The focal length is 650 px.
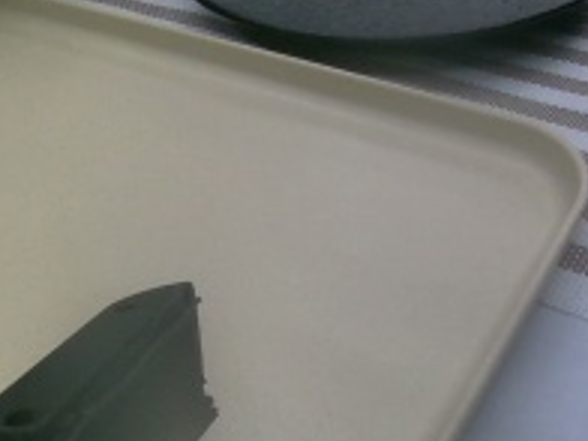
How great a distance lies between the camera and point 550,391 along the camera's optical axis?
0.476 ft

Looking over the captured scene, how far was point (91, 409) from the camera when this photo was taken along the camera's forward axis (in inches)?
2.69

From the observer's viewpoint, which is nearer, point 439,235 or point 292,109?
point 439,235

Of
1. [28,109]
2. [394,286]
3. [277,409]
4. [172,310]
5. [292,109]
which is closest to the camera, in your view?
[172,310]

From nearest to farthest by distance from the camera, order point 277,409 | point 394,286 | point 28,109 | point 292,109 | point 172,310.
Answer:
point 172,310 < point 277,409 < point 394,286 < point 292,109 < point 28,109

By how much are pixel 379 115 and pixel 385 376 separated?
107 mm

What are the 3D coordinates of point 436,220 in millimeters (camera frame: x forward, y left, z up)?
(192, -43, 0)

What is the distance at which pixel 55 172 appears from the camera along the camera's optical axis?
0.791 ft

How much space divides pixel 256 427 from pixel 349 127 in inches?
4.66

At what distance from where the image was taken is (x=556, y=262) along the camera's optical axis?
0.571 ft

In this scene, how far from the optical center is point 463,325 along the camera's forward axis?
0.162 m

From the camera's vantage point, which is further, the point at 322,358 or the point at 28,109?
the point at 28,109

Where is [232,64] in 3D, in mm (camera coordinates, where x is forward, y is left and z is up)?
(269, 22, 60)

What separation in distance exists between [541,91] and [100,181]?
15.9cm

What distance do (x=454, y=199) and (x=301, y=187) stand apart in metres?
0.049

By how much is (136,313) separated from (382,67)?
0.200 meters

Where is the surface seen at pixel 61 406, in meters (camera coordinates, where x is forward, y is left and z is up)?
(0.067, 0.022, -0.018)

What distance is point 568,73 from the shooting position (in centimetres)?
24.3

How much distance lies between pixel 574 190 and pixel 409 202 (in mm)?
50

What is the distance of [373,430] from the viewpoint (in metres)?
0.145

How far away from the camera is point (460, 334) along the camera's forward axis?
0.525 feet

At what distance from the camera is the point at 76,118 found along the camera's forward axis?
0.266 metres

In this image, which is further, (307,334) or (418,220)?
(418,220)
